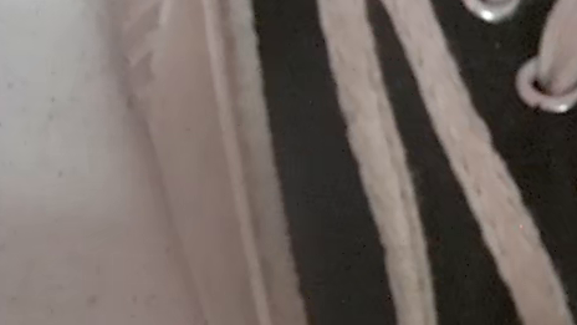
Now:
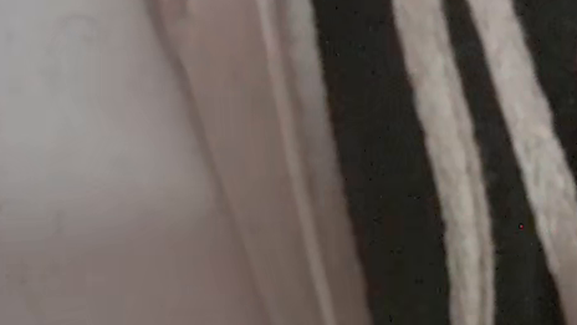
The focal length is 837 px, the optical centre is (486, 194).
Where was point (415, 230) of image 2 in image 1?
moved
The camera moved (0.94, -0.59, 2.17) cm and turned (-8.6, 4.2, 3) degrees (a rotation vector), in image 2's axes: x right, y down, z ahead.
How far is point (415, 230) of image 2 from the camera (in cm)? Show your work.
Same point in image 1: it moved, so can't triangulate
Estimated depth ≈ 9.5 cm
